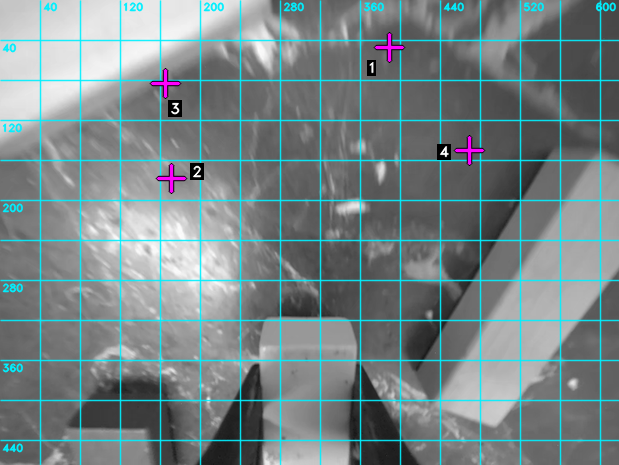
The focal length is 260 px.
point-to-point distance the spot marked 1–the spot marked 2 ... 7.5 centimetres
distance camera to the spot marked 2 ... 8.2 centimetres
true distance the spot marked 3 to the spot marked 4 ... 9.5 centimetres
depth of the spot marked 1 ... 7.5 centimetres
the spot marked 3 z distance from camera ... 7.4 centimetres
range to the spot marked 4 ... 8.4 centimetres
